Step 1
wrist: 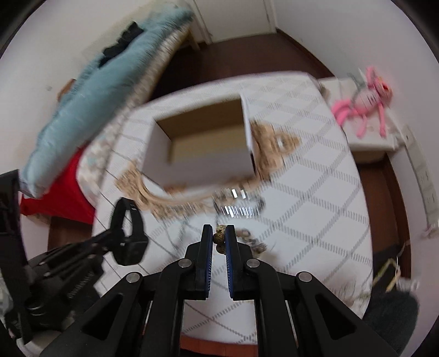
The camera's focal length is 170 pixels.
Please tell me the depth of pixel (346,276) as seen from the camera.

6 in

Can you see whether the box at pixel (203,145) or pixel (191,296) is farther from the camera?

the box at pixel (203,145)

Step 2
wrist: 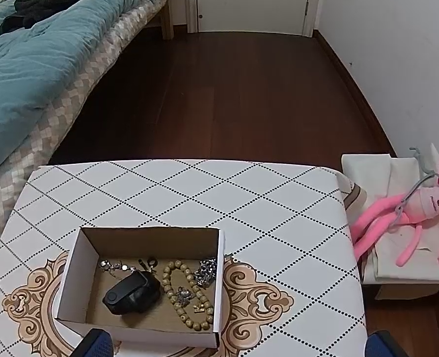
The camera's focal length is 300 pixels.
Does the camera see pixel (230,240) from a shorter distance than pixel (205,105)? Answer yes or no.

yes

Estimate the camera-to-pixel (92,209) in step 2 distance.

18 in

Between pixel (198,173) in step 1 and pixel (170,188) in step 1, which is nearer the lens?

pixel (198,173) in step 1

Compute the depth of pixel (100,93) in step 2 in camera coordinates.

62 in

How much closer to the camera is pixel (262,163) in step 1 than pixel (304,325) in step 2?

2 in

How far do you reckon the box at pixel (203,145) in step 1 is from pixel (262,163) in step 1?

5 in

